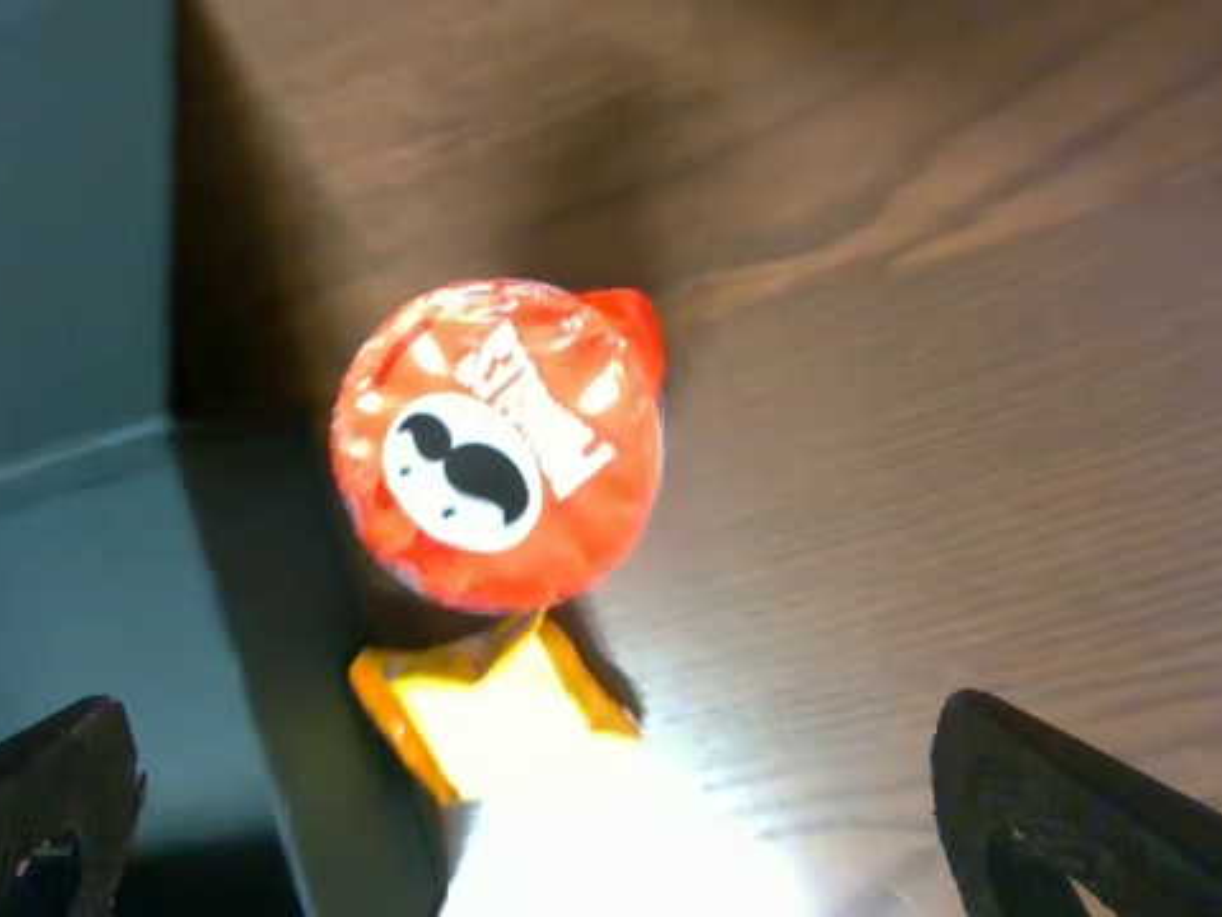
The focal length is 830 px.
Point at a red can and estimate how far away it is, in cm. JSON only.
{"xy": [497, 447], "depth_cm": 17.9}
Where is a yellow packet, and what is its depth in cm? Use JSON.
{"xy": [477, 701], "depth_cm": 26.4}
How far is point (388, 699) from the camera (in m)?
0.27
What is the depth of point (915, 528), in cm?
25.6
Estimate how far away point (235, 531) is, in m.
0.23
